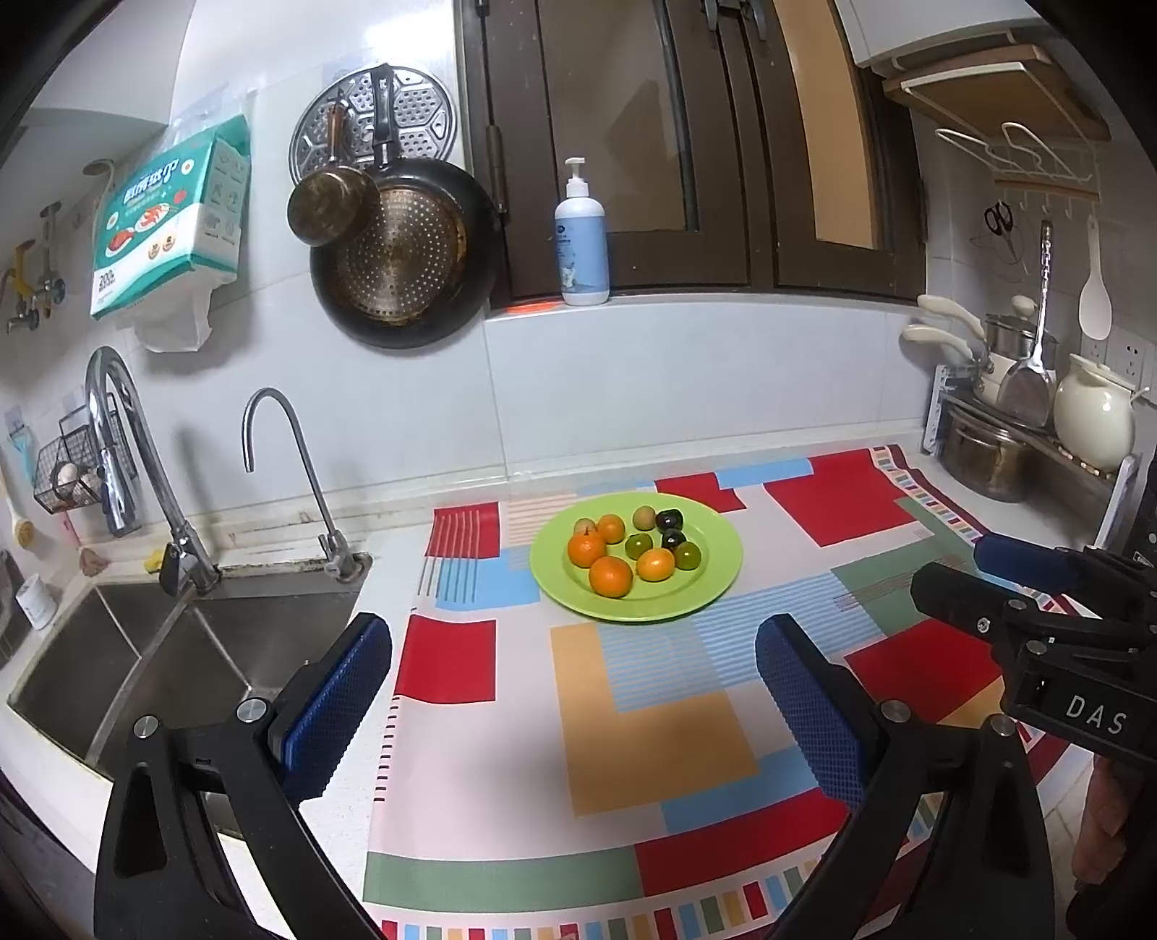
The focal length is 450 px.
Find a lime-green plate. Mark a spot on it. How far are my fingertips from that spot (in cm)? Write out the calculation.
Where the fingertips would meet: pixel (572, 606), depth ≈ 13.1 cm
Lime-green plate: pixel (685, 592), depth ≈ 39.7 cm
Ahead = object depth - fingertip depth = 39.7 - 13.1 = 26.6 cm
Right of the fingertips ≈ 10.4 cm
Down from the fingertips ≈ 6.0 cm
Straight-line distance = √(ahead² + right² + down²) = √(26.6² + 10.4² + 6.0²) = 29.2 cm
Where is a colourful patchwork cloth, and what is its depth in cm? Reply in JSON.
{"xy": [576, 778], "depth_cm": 25.4}
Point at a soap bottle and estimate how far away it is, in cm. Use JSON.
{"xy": [580, 220], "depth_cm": 43.9}
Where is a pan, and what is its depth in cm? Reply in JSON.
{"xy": [407, 278], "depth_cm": 40.7}
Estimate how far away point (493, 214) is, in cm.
41.0
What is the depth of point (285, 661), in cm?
37.6
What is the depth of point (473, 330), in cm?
48.3
